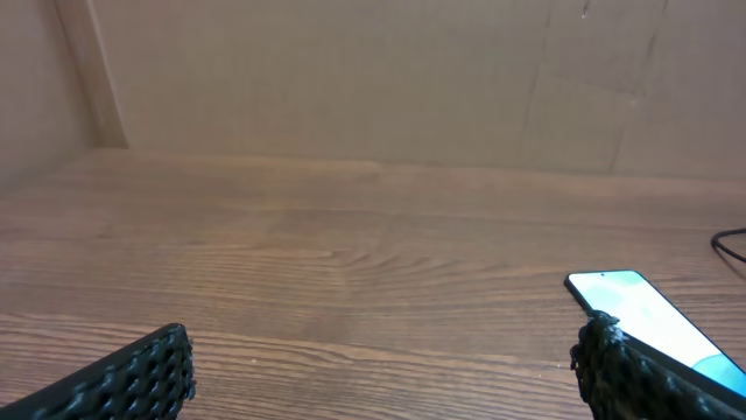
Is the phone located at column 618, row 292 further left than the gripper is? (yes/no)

No.

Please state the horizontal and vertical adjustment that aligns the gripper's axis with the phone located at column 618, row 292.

Right 22.6 centimetres, down 14.8 centimetres.

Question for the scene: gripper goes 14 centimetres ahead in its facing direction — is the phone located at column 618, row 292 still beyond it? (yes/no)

Yes.

